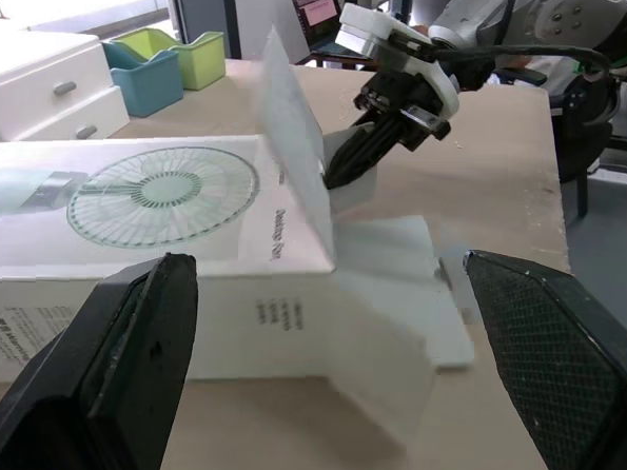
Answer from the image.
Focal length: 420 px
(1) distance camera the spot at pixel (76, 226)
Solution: approx. 21.7 cm
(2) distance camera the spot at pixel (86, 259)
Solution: approx. 19.6 cm
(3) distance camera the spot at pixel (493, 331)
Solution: approx. 9.1 cm
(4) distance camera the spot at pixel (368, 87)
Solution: approx. 30.6 cm
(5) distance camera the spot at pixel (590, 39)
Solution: approx. 29.6 cm
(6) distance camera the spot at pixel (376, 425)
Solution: approx. 20.7 cm
